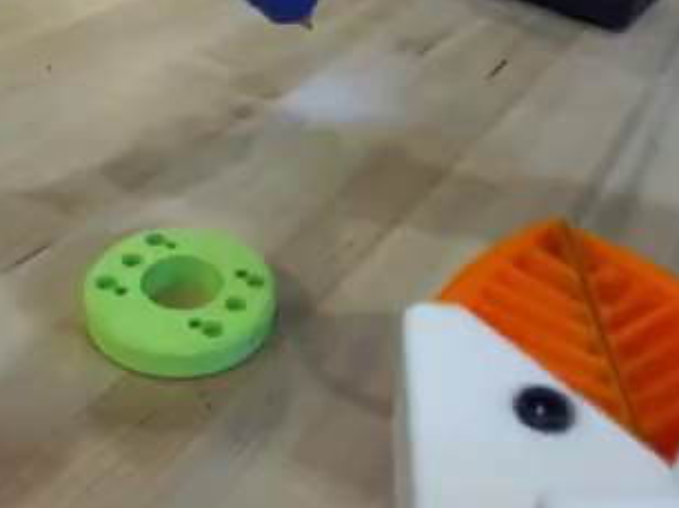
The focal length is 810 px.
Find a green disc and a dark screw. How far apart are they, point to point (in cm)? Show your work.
Green disc: at (180, 291), depth: about 39.7 cm
Dark screw: at (540, 404), depth: about 11.6 cm
Gap across the image: about 11.6 cm
Depth gap = 39.7 - 11.6 = 28.1 cm
Straight-line distance = sqrt(gap across the image^2 + depth gap^2) = sqrt(11.6^2 + 28.1^2) = 30.4 cm
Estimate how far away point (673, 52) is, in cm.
75.3
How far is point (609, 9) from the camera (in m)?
0.761
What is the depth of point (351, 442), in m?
0.344
